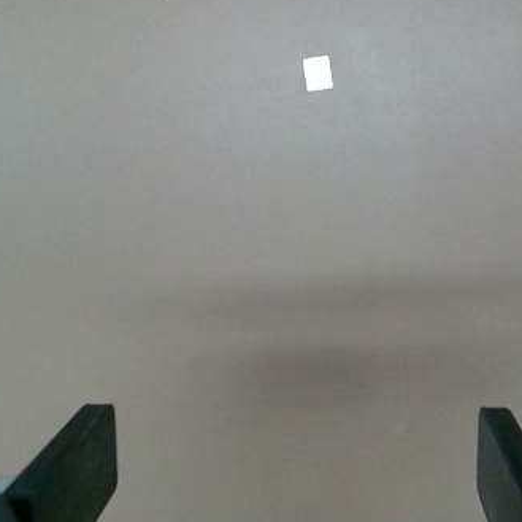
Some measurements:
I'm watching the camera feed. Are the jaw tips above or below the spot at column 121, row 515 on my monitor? In the camera image, the jaw tips are above the spot at column 121, row 515.
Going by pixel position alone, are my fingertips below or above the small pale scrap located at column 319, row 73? The fingertips appear below the small pale scrap located at column 319, row 73 in the picture.
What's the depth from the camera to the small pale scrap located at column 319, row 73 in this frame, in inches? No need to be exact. It's about 23 inches away.
